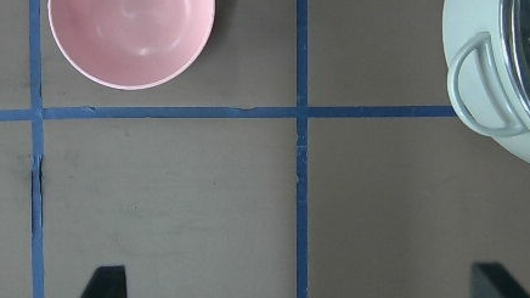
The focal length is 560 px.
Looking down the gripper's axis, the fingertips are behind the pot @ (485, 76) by 23.1 cm.
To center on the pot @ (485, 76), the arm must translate right.
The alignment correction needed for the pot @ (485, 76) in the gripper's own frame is 14.9 cm right and 3.3 cm up.
